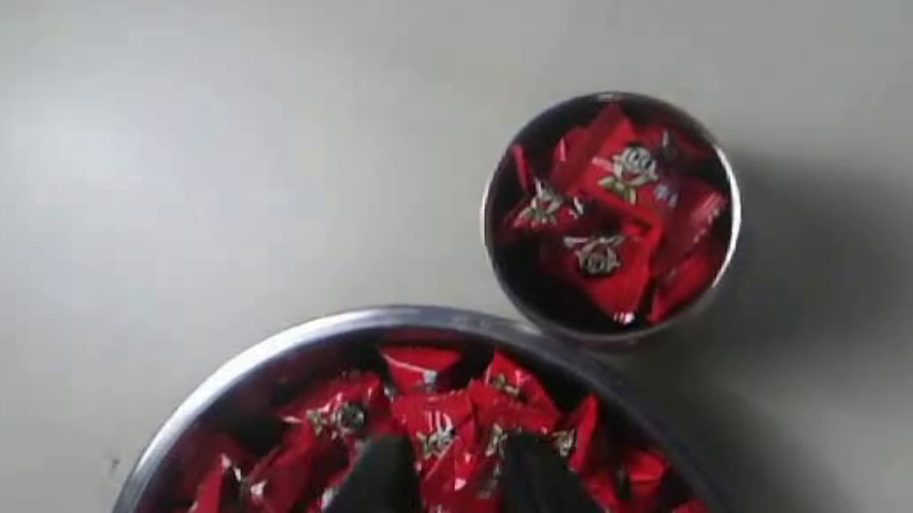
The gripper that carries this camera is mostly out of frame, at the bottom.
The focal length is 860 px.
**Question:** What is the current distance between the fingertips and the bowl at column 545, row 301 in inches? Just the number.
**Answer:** 4.5

